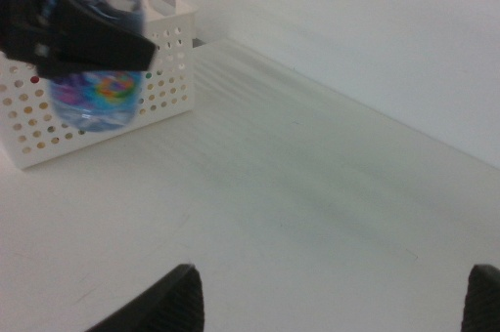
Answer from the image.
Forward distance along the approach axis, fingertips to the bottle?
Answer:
around 20.5 centimeters
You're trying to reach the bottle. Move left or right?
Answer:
left
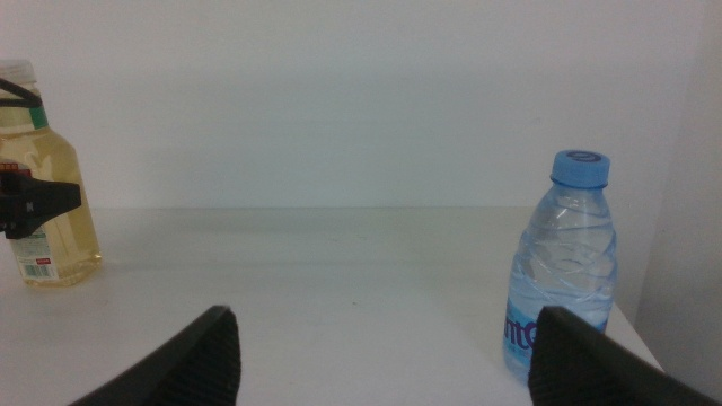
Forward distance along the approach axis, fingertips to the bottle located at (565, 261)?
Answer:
around 18.3 centimeters
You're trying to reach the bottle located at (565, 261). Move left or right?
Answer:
right
